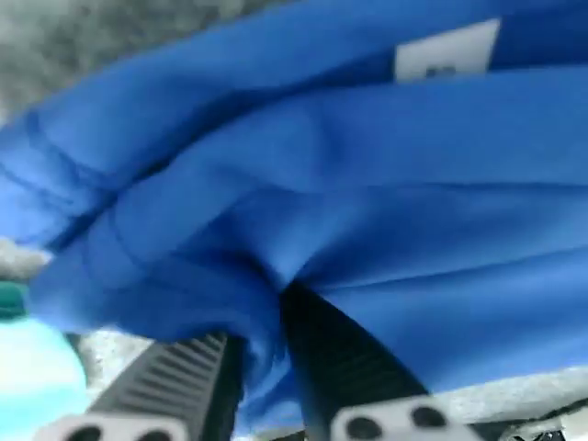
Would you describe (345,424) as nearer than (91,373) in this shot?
Yes

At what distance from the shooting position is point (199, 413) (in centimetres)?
7.8

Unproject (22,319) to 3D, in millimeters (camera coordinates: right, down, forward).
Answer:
(-66, 24, 101)

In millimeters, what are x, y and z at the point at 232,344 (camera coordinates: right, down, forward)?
(-14, 30, 100)

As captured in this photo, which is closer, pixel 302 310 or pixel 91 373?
pixel 302 310

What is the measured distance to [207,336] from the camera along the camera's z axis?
0.100 m

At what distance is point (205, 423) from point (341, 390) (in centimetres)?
2.7

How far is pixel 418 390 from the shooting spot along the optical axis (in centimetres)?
8.5

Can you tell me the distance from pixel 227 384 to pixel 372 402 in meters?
0.032

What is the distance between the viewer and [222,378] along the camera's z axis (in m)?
0.091

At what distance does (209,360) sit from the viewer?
0.092m

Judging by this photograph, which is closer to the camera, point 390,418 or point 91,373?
point 390,418

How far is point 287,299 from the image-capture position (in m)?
0.117

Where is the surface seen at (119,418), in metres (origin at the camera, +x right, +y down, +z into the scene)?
(-0.030, 0.034, 0.073)

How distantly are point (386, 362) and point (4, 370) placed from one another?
112 millimetres

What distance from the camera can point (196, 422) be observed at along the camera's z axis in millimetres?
76

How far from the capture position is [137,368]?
0.289 ft

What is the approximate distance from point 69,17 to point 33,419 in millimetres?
135

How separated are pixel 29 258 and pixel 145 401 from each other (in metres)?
0.046

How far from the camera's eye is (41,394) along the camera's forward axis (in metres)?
0.134

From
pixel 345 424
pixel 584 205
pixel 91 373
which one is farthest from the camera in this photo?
pixel 91 373

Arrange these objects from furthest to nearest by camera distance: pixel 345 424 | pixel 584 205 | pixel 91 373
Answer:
1. pixel 91 373
2. pixel 584 205
3. pixel 345 424

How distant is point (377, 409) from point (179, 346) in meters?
0.046
